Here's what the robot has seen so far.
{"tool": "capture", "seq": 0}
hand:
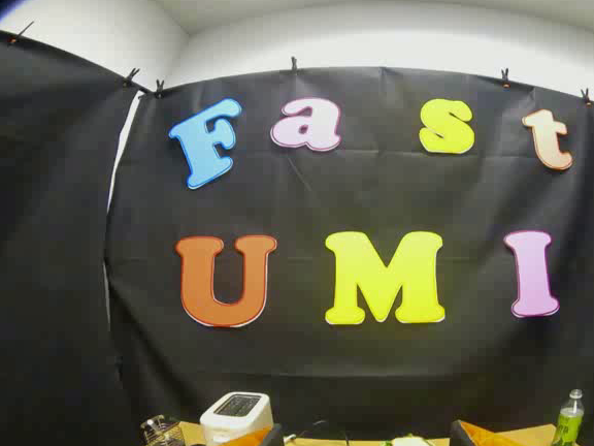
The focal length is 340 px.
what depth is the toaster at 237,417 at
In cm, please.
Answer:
54.8
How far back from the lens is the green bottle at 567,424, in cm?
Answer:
36.3
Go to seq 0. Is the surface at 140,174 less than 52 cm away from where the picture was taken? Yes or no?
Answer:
no
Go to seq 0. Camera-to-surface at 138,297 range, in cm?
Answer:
87.7
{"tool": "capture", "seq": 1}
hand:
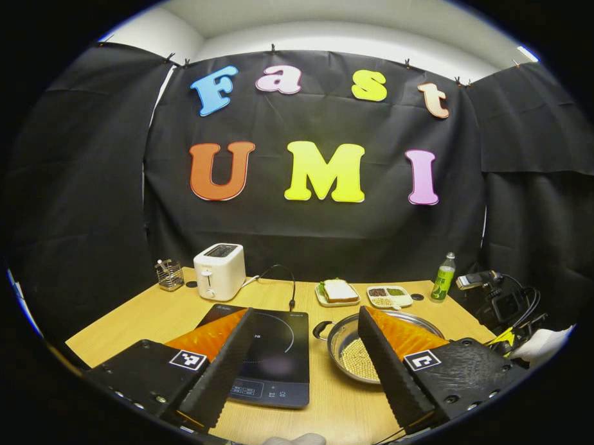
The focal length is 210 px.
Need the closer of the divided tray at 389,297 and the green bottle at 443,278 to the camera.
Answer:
green bottle
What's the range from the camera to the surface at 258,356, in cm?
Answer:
30.5
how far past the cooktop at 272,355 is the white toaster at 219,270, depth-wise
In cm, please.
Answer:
22.5
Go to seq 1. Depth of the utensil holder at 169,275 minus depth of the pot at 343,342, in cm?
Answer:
20.6
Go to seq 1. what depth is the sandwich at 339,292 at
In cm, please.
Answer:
60.2
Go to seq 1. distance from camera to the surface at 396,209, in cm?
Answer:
77.9
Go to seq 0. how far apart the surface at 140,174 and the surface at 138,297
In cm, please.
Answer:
44.1
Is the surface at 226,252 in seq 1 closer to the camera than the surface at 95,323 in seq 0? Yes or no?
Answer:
yes
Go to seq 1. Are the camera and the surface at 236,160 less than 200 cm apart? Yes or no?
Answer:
yes
